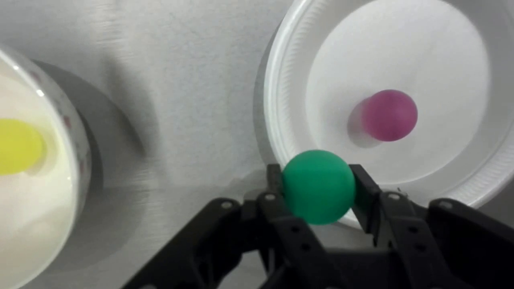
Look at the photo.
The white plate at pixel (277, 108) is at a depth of 21.8 centimeters.
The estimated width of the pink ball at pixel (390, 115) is 4.2 centimeters.
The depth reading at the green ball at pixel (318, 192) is 14.3 centimeters.
